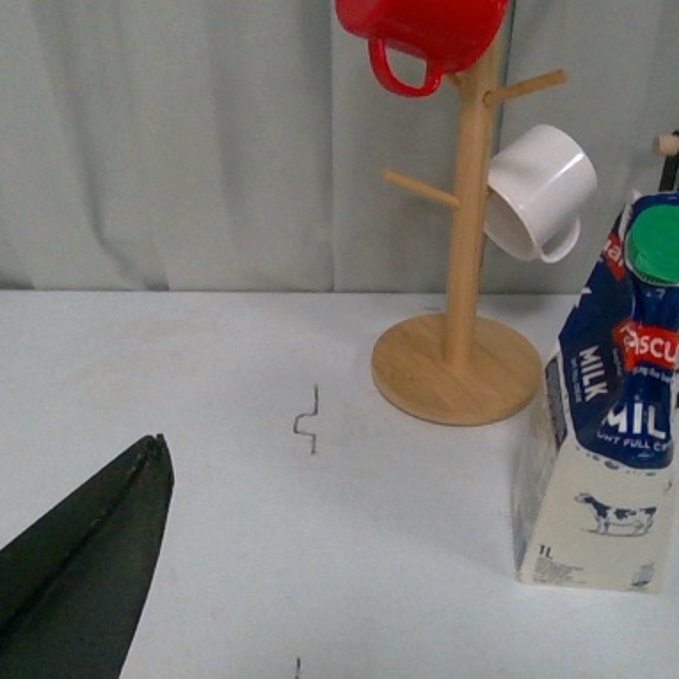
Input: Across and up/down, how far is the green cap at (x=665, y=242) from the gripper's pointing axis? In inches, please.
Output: Right by 4.0 inches / down by 2.1 inches
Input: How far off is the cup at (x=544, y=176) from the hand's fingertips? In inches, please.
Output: 15.0 inches
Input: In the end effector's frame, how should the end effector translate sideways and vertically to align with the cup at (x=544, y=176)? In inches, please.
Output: Right by 3.8 inches / down by 3.7 inches
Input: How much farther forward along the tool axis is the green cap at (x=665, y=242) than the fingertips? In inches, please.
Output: 6.8 inches
